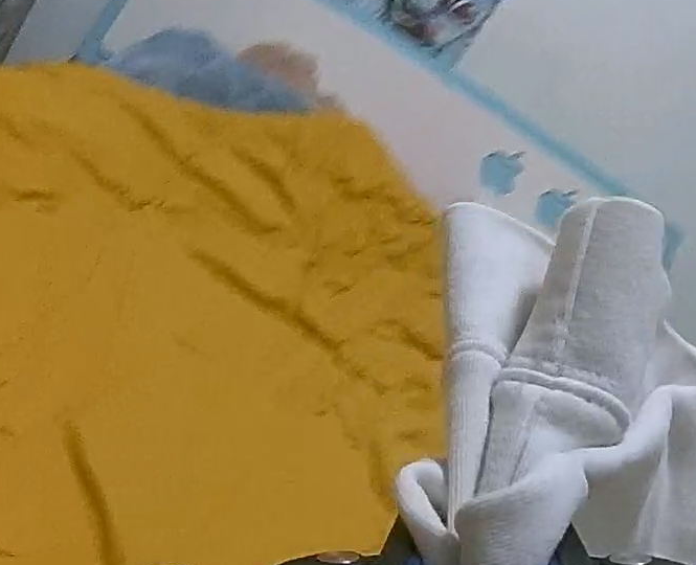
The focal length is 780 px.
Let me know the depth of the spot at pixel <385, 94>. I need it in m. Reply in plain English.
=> I'd say 1.90m.
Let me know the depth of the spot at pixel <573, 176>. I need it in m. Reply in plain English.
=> I'd say 1.93m.
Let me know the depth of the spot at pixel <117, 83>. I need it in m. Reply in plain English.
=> I'd say 1.25m.
